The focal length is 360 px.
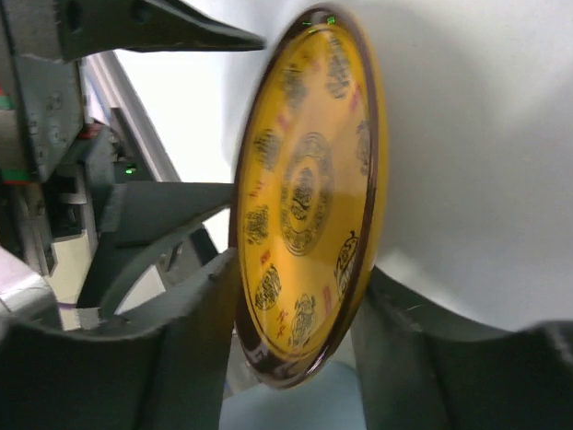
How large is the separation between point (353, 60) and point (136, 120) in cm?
33.3

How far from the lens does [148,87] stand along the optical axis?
35.8cm

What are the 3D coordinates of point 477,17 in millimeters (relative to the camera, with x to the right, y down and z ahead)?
(61, -63, 113)

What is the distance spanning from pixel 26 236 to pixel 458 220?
177mm

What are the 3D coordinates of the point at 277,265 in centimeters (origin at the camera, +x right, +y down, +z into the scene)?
(-0.4, 2.4, 17.1)

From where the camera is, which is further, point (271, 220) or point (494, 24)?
point (271, 220)

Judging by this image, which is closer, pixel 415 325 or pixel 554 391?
pixel 554 391

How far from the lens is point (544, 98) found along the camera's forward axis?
0.103 m

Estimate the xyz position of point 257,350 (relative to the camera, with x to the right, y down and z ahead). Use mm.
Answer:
(-13, 61, 165)

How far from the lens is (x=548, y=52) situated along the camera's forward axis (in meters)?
0.101

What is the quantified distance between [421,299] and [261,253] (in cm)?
10.6

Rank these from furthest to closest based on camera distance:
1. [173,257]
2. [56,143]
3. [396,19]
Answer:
[173,257] > [56,143] > [396,19]

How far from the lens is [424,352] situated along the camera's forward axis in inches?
2.28

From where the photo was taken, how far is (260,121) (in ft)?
0.613

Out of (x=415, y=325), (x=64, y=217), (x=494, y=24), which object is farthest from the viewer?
(x=64, y=217)

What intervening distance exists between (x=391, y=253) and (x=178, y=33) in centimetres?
13.0

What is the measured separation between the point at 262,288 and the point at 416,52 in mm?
123

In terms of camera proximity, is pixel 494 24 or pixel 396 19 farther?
pixel 396 19

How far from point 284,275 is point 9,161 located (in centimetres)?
11.8

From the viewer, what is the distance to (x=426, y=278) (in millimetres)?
148

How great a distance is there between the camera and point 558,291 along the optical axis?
0.362ft

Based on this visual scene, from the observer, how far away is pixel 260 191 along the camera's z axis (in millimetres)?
193

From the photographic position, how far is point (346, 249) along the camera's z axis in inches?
4.79
